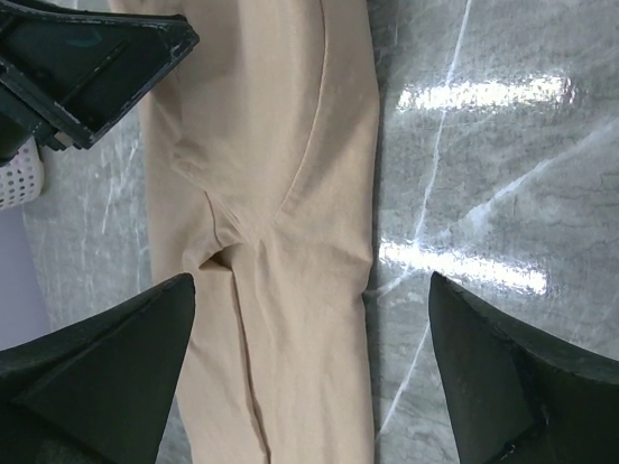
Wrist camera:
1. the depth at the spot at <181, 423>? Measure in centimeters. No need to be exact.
48 cm
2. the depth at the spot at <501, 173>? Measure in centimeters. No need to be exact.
18 cm
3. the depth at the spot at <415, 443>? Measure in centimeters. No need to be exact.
25 cm
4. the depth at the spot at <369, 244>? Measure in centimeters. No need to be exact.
24 cm
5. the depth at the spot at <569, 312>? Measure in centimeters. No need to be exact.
18 cm
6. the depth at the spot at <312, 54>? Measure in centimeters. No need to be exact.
20 cm
